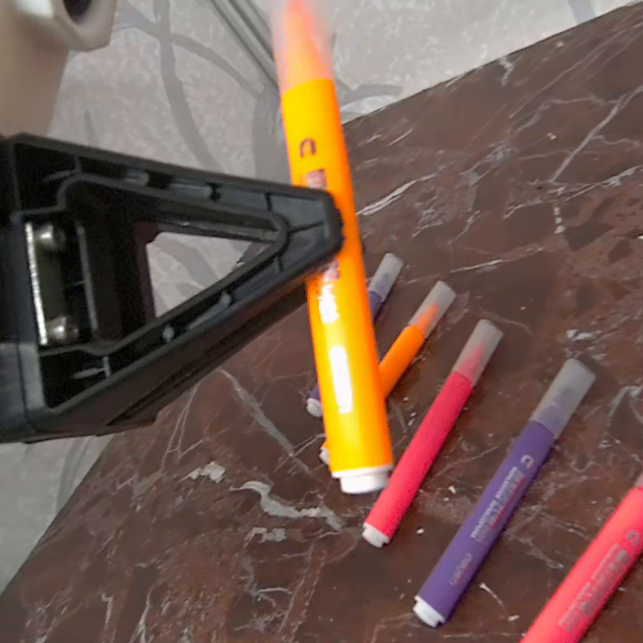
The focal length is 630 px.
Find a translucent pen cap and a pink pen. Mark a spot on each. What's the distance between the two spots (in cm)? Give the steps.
Translucent pen cap: at (572, 382), depth ≈ 30.7 cm
Pink pen: at (434, 429), depth ≈ 34.6 cm
Difference in the image plane ≈ 6.7 cm
Depth difference = 34.6 - 30.7 = 3.9 cm
Distance = sqrt(difference in the image plane^2 + depth difference^2) = sqrt(6.7^2 + 3.9^2) = 7.8 cm
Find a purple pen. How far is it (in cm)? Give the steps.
Position in the image: (434, 605)
Edges: (424, 621), (582, 363)
Span in the image = sqrt((582 - 424)^2 + (621 - 363)^2) = 303 px
Actual span ≈ 13.5 cm
Depth = focal length * actual span / span in the image = 630 * 13.5 / 303 = 28.1 cm
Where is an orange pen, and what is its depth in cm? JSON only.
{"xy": [359, 445], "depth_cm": 15.7}
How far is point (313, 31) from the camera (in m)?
0.169
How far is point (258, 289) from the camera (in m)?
0.156
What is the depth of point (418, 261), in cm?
49.1
